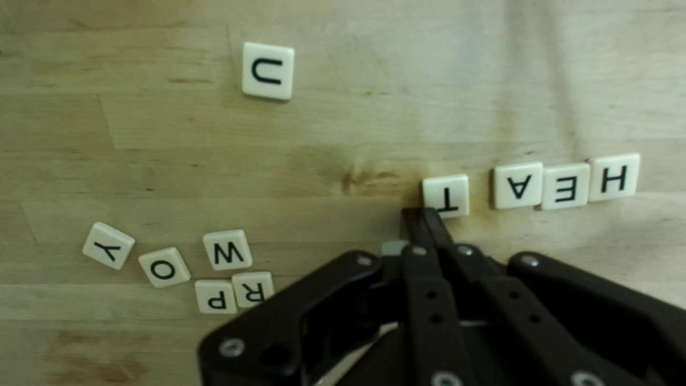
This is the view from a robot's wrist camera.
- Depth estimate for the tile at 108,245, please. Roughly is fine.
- 18 cm
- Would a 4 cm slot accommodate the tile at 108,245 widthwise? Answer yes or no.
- yes
